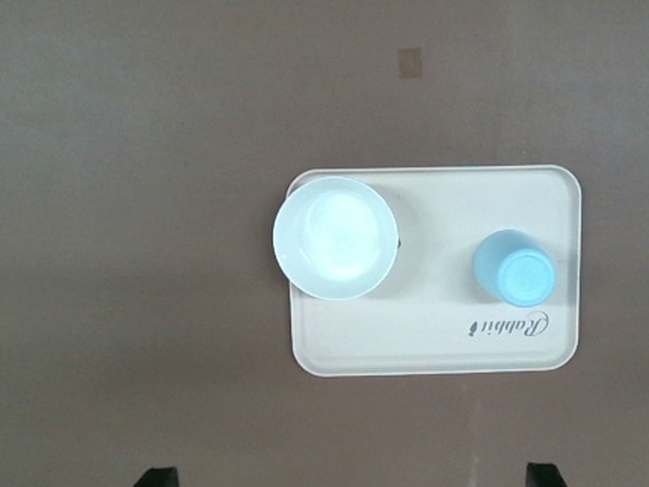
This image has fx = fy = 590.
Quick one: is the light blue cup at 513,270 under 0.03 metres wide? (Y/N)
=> N
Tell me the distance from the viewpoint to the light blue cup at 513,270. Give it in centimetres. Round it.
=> It's roughly 54 centimetres from the lens.
